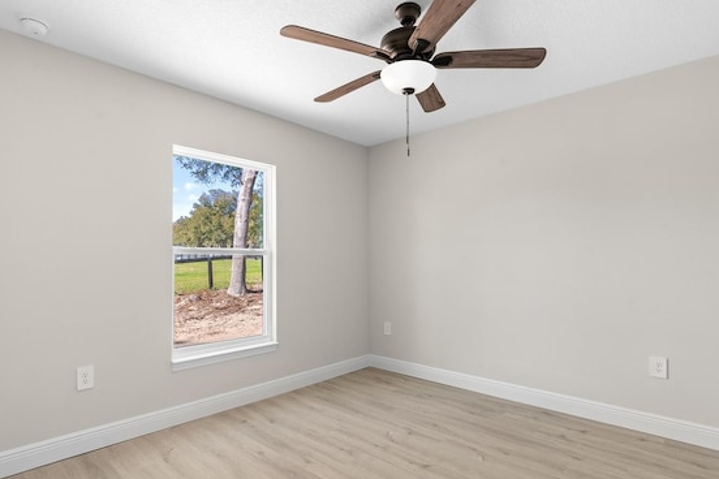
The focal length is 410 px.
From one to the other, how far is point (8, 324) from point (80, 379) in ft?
1.64

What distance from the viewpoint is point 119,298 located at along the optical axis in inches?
104

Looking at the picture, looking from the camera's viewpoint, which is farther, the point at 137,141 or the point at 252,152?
the point at 252,152

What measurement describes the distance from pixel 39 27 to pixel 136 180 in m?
0.94

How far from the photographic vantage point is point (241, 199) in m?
3.51

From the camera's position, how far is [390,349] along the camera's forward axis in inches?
170

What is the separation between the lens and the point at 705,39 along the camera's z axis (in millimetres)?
2449

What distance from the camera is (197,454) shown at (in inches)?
95.0

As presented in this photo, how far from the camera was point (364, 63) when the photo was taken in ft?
8.69

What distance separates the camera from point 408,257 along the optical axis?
4211 mm

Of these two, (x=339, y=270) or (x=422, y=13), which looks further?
(x=339, y=270)

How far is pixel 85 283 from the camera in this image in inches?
97.8

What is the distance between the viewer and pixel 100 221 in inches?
101

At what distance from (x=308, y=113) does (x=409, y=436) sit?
265cm

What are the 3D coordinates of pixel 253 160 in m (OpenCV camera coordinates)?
(-0.90, -0.66, 3.48)

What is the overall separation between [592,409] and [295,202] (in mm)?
2884

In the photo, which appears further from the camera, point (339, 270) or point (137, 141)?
point (339, 270)

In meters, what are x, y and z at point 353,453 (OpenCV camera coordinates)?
(-0.04, 1.29, 2.46)

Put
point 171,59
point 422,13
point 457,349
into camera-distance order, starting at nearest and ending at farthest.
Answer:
point 422,13, point 171,59, point 457,349

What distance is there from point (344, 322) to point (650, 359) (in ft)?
8.36

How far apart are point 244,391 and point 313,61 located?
251 centimetres

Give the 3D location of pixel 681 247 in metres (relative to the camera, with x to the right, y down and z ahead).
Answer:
(2.09, 0.06, 2.72)

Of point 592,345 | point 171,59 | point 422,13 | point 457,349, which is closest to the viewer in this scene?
point 422,13
